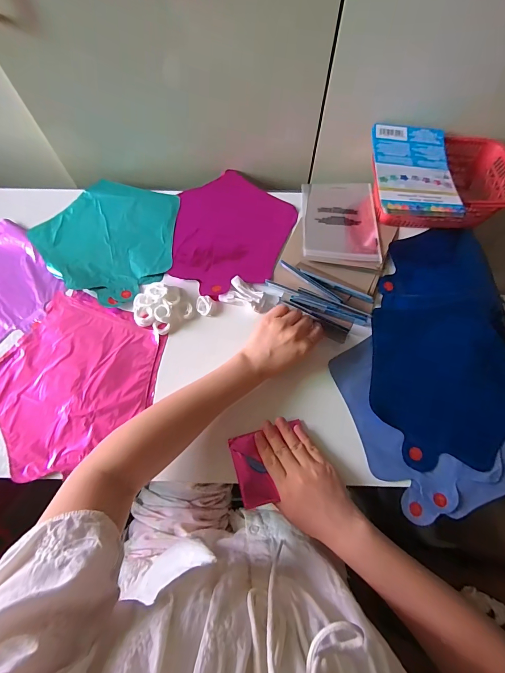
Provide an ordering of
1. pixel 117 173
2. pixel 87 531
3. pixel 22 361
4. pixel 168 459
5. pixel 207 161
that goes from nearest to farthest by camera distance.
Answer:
1. pixel 87 531
2. pixel 168 459
3. pixel 22 361
4. pixel 117 173
5. pixel 207 161

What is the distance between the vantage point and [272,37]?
22.08 inches

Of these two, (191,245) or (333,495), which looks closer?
(333,495)

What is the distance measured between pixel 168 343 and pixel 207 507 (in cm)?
27.6

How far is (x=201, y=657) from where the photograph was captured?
21.1 cm

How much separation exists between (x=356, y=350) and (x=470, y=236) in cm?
32.7

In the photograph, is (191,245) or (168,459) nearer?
(168,459)

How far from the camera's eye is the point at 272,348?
42.2 cm

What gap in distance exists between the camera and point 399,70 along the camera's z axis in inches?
21.99

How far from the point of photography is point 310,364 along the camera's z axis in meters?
0.469

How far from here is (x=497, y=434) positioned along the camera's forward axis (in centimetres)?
43.4

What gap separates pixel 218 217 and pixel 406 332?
36.5cm

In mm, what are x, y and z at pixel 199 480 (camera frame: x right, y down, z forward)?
(-86, 236, 540)

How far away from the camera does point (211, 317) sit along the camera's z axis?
0.501 m

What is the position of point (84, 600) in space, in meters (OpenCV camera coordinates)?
(-0.119, 0.187, 0.234)

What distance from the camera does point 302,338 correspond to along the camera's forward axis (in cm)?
42.3

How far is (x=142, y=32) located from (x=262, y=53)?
0.247 metres

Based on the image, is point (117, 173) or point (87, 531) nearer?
point (87, 531)

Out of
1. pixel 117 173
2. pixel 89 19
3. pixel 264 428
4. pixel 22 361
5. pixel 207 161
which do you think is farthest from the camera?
pixel 207 161

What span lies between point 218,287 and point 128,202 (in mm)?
253

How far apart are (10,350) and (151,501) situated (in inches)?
12.41

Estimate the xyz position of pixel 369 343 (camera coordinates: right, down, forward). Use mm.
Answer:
(172, 10, 485)

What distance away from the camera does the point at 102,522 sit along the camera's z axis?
11.00 inches
